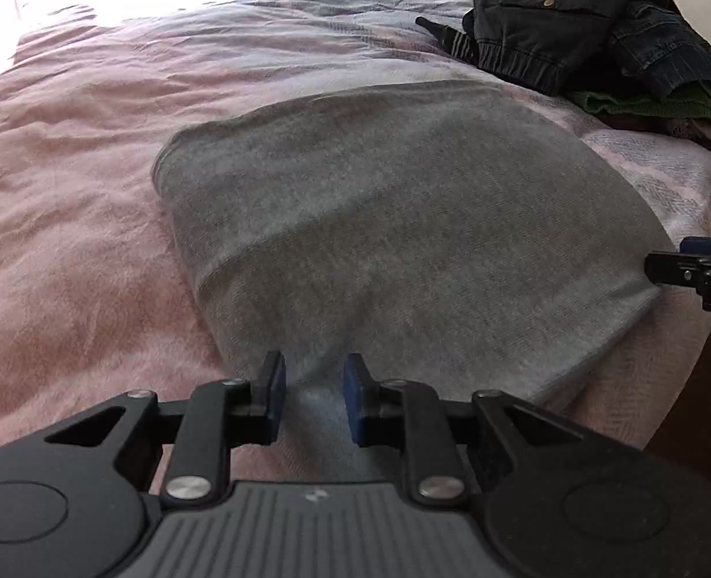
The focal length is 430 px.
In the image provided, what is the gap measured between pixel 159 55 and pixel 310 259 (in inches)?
21.16

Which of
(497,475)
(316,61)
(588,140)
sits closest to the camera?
(497,475)

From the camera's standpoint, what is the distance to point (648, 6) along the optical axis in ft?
1.244

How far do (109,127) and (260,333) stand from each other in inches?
14.30

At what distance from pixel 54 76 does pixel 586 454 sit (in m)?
0.753

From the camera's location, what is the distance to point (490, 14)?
49.1 cm

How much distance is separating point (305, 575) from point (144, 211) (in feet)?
0.896

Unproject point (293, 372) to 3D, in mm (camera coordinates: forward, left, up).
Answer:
(159, 23, -31)

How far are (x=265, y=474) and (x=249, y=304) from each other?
71mm

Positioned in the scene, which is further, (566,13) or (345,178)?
(566,13)

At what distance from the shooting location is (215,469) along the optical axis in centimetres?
6.7

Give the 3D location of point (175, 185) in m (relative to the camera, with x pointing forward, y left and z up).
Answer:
(0.235, 0.106, 0.061)

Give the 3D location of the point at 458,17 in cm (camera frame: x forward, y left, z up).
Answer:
(75.7, -22.7, 55.7)

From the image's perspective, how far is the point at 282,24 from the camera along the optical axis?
0.623m

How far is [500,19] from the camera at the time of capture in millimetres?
481

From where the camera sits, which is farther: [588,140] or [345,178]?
[588,140]

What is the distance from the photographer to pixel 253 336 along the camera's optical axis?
175 mm

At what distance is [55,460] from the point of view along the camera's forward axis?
0.058 metres

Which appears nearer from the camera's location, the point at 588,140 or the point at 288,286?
the point at 288,286

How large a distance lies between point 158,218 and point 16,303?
111 millimetres

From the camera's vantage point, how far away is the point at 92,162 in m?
0.331

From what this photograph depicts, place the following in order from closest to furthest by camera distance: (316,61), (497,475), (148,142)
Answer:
(497,475) → (148,142) → (316,61)

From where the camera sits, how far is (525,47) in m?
0.464
